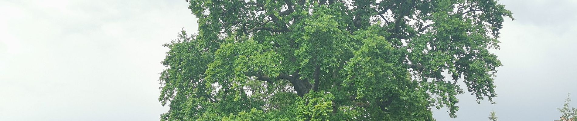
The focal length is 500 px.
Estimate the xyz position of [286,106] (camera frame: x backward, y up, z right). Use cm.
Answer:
(-2753, -255, -9)

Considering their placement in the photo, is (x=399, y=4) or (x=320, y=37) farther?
(x=399, y=4)

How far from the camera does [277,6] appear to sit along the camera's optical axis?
2659 cm

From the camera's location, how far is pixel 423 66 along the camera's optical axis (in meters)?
25.8

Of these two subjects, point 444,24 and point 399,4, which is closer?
point 444,24

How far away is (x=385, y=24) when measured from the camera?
31141 millimetres

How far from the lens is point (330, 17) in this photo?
2545 centimetres

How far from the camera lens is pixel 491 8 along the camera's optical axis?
27953 mm

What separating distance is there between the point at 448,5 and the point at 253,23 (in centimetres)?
1061

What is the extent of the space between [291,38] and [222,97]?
16.4 feet

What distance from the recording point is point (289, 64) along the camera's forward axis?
85.1 feet

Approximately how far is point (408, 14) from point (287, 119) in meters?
10.4

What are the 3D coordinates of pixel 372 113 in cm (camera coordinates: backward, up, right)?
(-3005, -322, 503)

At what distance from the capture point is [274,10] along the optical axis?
26703 millimetres

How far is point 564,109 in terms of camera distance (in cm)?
4709

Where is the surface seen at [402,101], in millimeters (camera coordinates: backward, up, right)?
(-26906, -2231, 6121)

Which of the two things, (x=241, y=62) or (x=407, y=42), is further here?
(x=407, y=42)

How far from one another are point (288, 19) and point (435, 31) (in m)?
7.69

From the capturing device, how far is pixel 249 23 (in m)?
28.5

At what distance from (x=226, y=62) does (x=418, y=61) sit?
9.77m

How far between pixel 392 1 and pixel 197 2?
11492 mm
